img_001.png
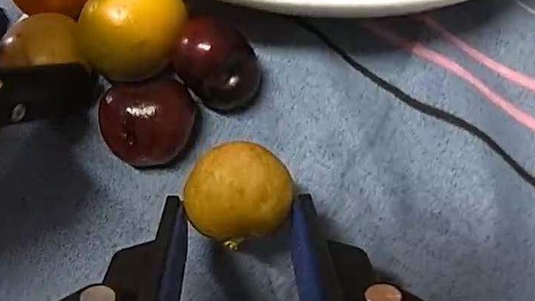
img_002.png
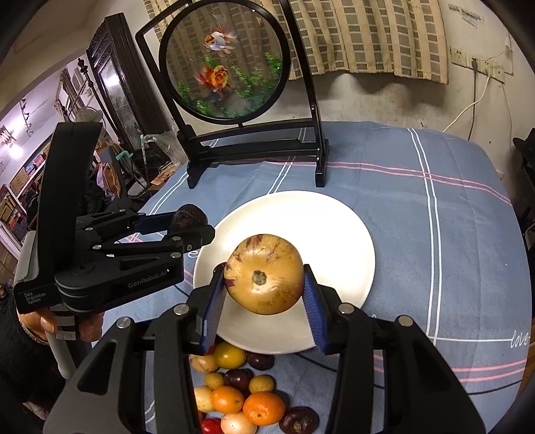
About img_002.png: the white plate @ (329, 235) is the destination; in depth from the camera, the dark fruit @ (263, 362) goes farther
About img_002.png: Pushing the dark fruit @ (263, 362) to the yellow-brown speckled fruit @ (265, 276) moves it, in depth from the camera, closer
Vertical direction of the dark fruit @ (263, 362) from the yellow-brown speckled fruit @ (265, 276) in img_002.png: down
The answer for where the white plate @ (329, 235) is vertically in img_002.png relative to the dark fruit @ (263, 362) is up.
